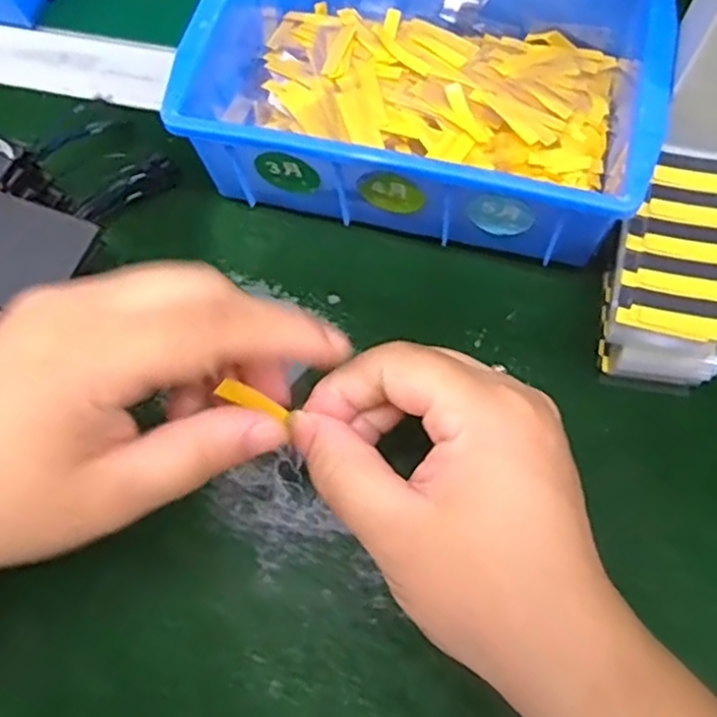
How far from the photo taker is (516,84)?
1.028ft

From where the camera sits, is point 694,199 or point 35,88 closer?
point 694,199

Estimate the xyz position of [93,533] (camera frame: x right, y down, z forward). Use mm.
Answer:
(-71, 47, 189)

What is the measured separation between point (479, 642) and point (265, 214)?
22.1 cm

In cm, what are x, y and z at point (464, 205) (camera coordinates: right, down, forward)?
(4.4, -6.4, 27.9)

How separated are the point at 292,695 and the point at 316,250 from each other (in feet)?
0.614

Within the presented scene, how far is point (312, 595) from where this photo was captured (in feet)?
0.894

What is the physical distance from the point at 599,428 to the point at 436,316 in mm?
87

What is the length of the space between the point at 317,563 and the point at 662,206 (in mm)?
205

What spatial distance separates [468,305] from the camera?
310 mm

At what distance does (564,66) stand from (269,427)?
23.5cm

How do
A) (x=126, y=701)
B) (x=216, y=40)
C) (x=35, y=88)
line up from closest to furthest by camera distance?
(x=126, y=701) < (x=216, y=40) < (x=35, y=88)

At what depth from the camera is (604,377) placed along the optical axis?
0.290 m

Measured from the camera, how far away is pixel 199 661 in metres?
0.270

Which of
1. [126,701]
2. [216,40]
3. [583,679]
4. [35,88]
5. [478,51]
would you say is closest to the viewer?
[583,679]

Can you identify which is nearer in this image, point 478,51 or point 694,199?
point 694,199

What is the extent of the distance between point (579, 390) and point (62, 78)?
0.314m

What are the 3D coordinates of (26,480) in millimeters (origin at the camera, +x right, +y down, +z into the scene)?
(-83, 30, 177)

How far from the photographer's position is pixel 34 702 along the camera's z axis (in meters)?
0.269

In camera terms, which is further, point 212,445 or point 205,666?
point 205,666

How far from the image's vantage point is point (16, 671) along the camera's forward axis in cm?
27.3

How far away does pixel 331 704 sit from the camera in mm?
260

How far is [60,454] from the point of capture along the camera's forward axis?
0.176 m
